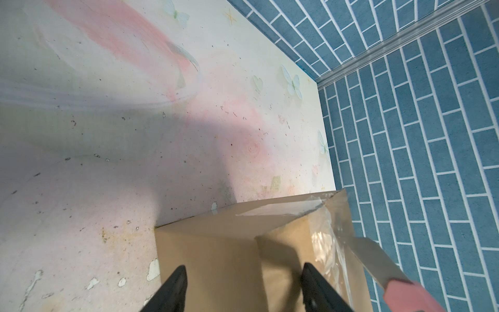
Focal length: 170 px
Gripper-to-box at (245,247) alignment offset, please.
right by 0.1 inches, up by 0.7 inches
